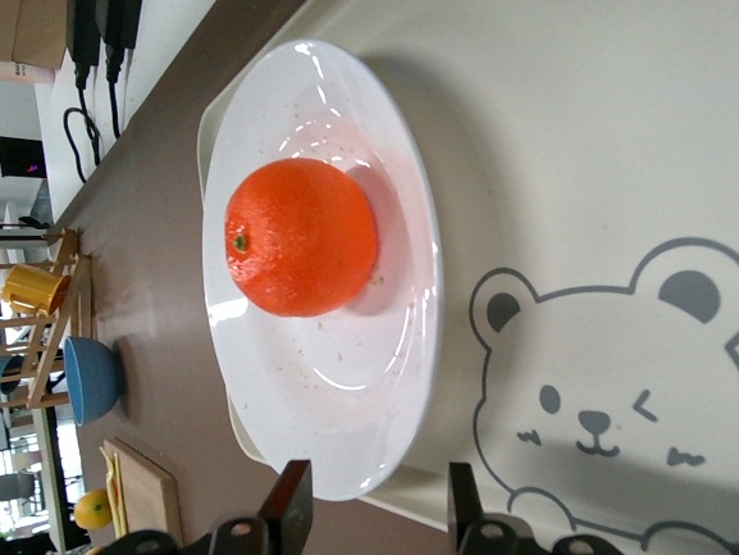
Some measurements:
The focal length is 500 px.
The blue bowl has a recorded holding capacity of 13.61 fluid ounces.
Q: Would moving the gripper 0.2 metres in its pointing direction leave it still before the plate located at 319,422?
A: no
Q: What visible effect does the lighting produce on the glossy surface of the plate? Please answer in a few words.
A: Bright white reflections.
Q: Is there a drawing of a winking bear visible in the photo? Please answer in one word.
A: Yes
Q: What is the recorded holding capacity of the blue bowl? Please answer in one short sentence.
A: The recorded holding capacity of the blue bowl is 13.61 fluid ounces.
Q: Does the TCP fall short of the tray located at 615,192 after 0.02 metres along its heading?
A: no
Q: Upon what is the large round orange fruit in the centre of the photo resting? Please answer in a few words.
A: On a white plate.
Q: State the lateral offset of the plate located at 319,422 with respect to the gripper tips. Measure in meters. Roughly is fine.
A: 0.04 left
